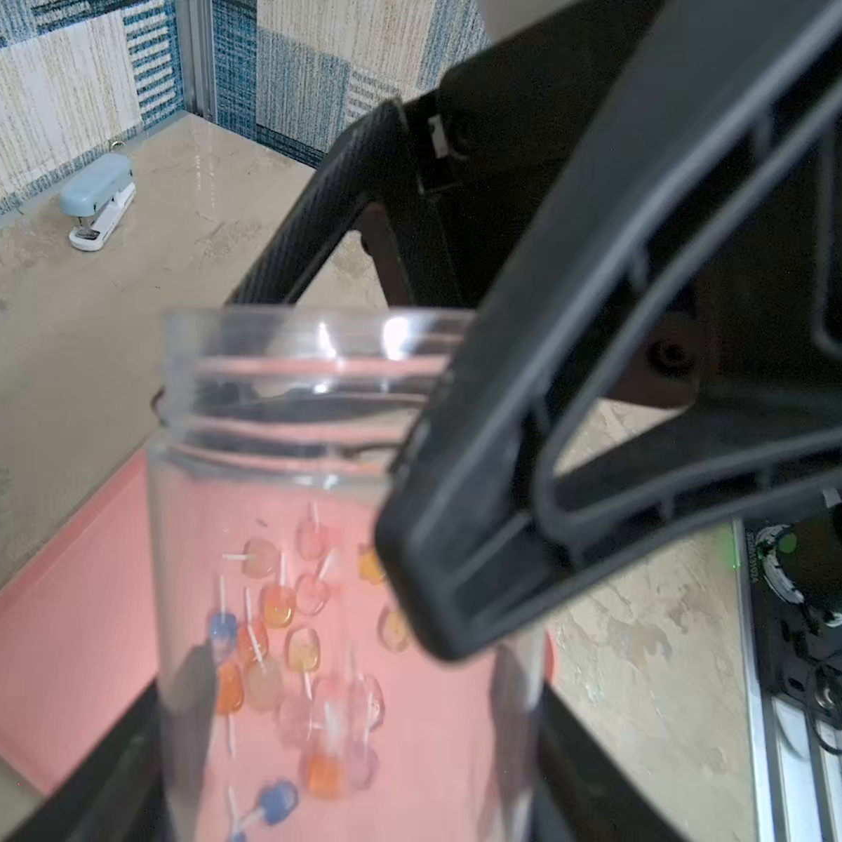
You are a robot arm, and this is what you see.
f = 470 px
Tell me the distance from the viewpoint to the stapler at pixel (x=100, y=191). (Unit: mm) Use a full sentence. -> The depth of the stapler at pixel (x=100, y=191) is 432 millimetres.
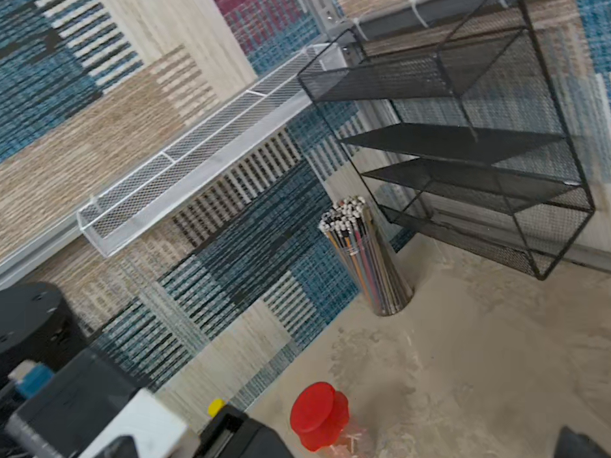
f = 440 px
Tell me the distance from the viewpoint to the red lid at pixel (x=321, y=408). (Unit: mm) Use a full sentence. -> The depth of the red lid at pixel (x=321, y=408) is 522 millimetres.
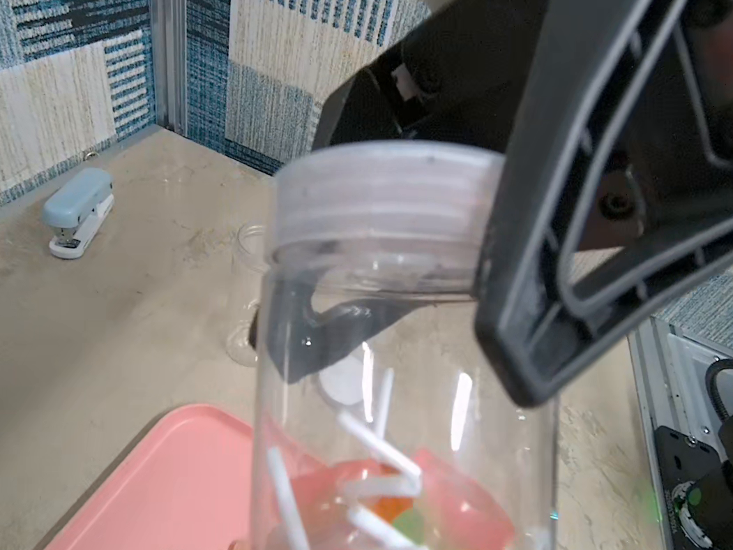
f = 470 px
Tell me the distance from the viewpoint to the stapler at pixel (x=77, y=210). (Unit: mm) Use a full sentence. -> The depth of the stapler at pixel (x=77, y=210) is 445 millimetres.
